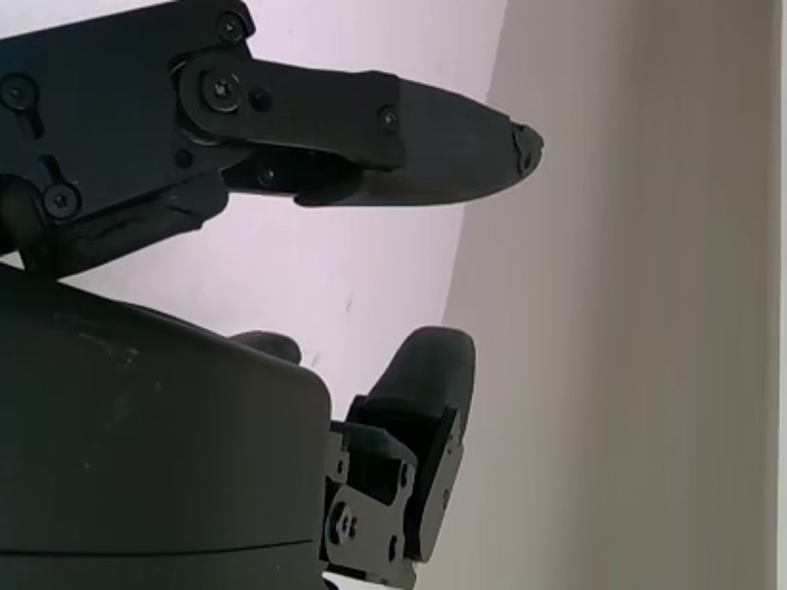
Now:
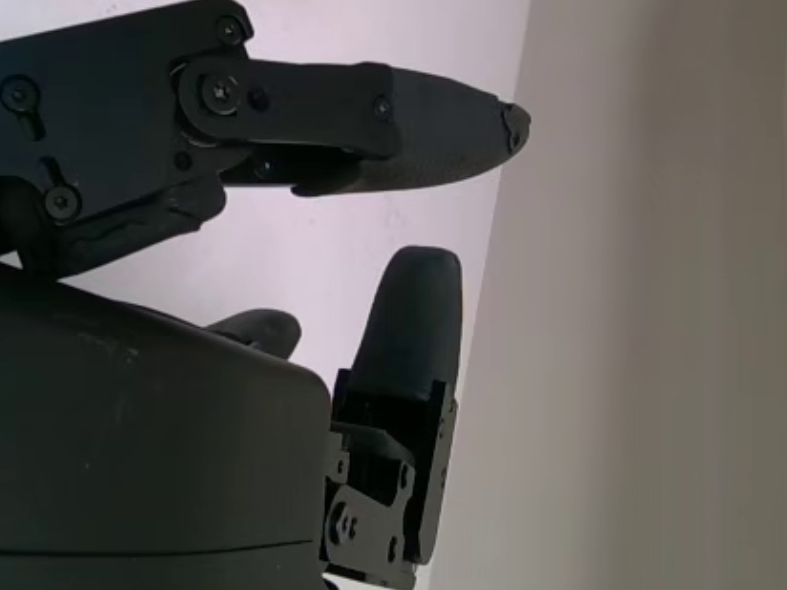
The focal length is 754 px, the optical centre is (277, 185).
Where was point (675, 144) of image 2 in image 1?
[655, 84]
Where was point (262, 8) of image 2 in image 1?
out of view
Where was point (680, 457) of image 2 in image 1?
[647, 378]
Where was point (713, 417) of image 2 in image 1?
[680, 341]
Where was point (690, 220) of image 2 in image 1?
[667, 157]
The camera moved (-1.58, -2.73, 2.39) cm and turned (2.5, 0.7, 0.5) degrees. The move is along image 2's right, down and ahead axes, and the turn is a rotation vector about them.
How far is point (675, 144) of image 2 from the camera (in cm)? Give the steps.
Same point in image 1: (655, 84)
Lens distortion: small
Without the rotation = (655, 84) rotated by (-2.5, -0.7, -0.5) degrees = (641, 115)
Disparity in x = 641 - 675 = -34 px
Pixels from centre = 641 - 277 = 364 px
Depth = (focal length * move right - pixels from centre * move ahead) / disparity = (754 * (-1.58) - 364 * 2.39) / (-34) = (-1191.32 - 869.96) / (-34) = -2061.28 / (-34) = 60.6 cm
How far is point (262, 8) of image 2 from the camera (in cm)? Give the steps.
Same point in image 1: out of view, so can't triangulate
Depth by eye ~ 33.5 cm
